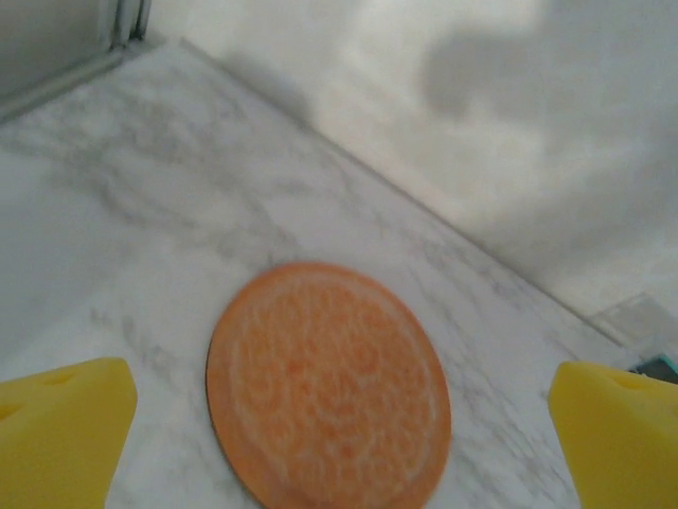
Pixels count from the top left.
### Which lies at the greater depth: point (85, 94) or point (585, 344)?
point (585, 344)

### What is the true 3D distance from point (146, 71) to point (379, 354) in centimeters? Number only.
37.0

### i need the depth for point (379, 354)
In centimeters, please. Number only.
36.1

